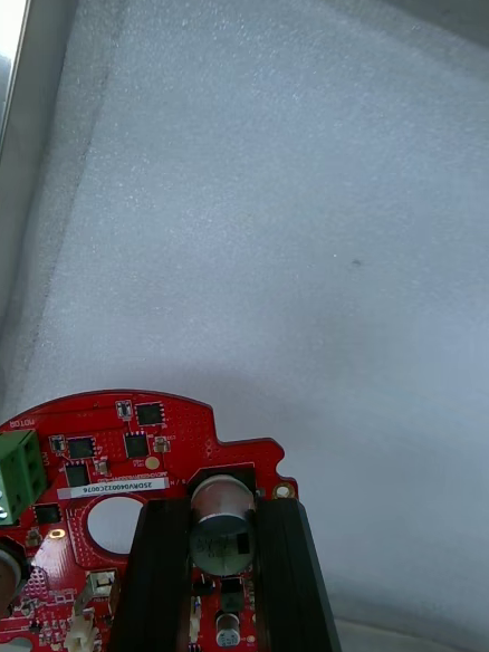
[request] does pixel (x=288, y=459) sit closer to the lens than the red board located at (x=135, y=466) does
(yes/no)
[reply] no
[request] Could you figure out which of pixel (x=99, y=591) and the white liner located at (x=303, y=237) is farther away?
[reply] the white liner located at (x=303, y=237)
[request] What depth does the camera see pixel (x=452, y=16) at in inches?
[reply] 5.0 in
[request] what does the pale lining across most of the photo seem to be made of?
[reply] some kind of foam
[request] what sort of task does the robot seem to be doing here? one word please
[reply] handling
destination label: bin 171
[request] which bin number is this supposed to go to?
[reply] it should go to bin 171.
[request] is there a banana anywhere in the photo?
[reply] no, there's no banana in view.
